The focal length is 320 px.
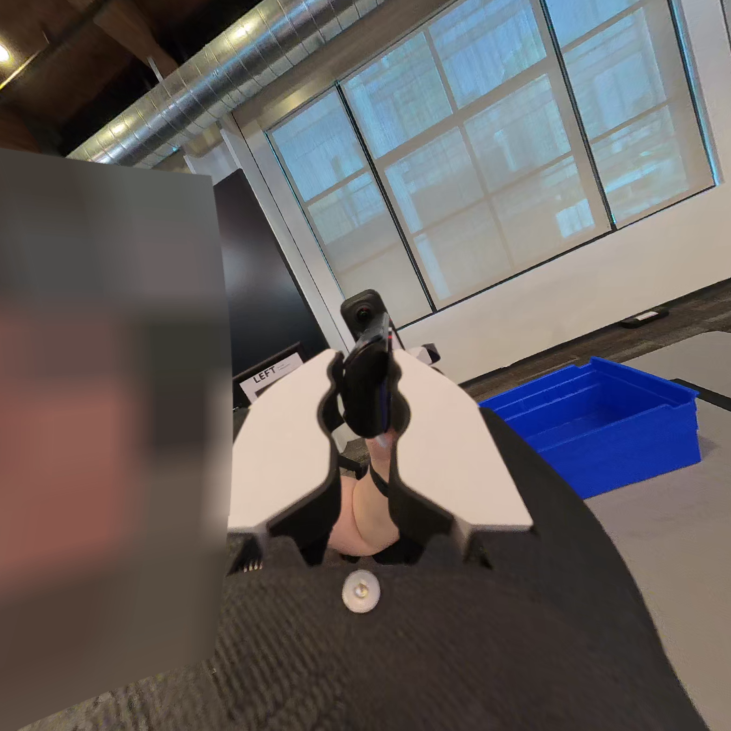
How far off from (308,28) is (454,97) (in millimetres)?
1211

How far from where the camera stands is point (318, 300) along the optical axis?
290.5 cm

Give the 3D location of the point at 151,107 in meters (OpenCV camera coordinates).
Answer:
(-1.394, -1.679, 2.100)

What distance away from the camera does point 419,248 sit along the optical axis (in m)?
2.855

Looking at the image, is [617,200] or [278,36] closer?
[278,36]

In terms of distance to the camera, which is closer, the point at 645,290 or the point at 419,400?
the point at 419,400

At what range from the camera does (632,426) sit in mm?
389

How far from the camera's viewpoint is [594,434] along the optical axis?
1.295ft

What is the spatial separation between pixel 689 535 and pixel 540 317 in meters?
2.781

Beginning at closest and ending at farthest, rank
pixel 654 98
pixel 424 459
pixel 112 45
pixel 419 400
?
1. pixel 424 459
2. pixel 419 400
3. pixel 112 45
4. pixel 654 98

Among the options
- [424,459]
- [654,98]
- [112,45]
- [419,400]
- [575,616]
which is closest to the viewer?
[575,616]

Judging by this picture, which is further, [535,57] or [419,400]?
[535,57]

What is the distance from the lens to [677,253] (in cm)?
252.5

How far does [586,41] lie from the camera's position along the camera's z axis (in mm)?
2356

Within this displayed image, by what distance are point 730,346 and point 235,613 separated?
2.922 feet

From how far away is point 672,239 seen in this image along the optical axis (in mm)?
2508

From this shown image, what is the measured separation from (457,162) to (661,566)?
303.4 centimetres

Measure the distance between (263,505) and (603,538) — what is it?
68 millimetres

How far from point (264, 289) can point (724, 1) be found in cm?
354.3

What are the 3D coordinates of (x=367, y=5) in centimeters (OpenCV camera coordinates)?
(1.0, -215.6, 193.9)

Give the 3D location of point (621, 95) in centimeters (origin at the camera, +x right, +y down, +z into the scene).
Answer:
(191.2, -201.8, 240.0)

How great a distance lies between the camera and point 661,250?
99.83 inches

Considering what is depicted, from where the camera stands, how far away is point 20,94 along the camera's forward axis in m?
2.258
